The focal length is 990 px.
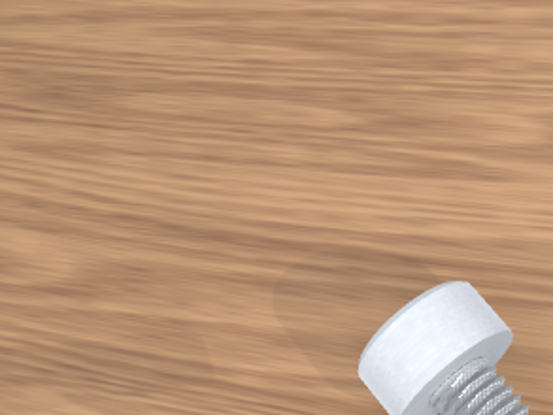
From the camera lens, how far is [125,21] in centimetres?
34.5

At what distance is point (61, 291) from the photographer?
333mm

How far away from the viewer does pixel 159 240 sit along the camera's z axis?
321 millimetres

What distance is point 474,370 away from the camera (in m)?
0.244

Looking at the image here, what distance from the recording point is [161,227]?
322 millimetres

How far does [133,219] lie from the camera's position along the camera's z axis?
0.327 meters
